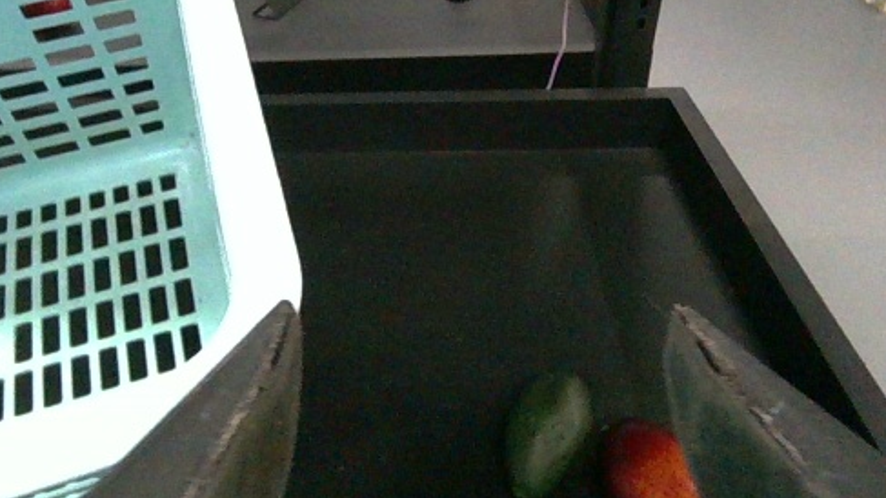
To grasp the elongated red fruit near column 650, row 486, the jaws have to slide right.
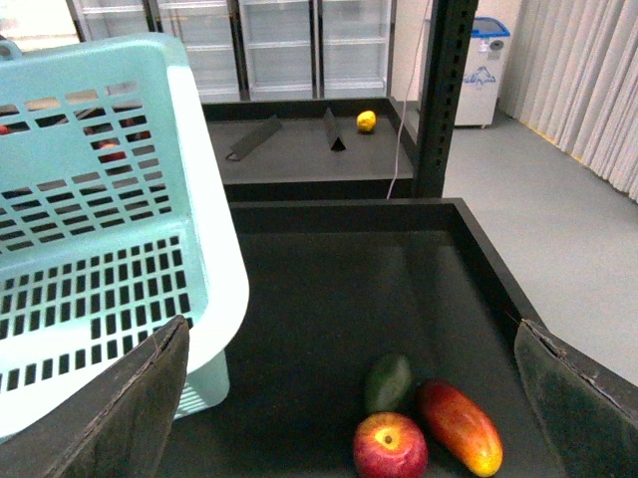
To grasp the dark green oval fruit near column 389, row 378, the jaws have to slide right.
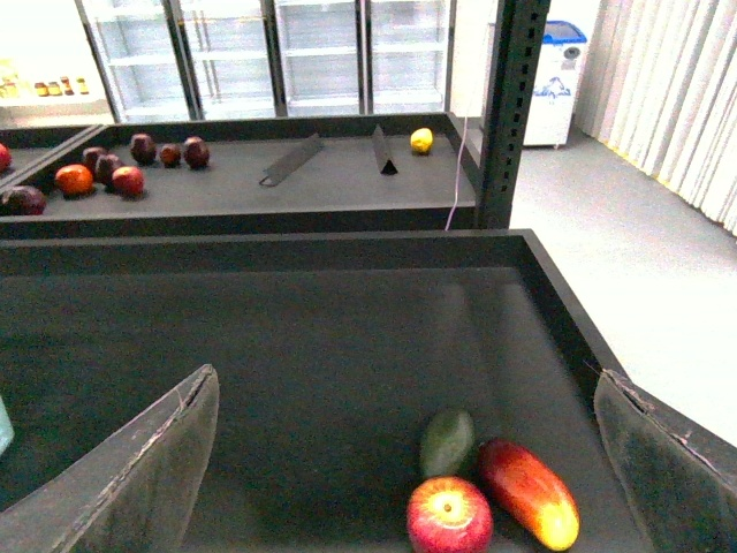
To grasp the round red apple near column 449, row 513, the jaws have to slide right.
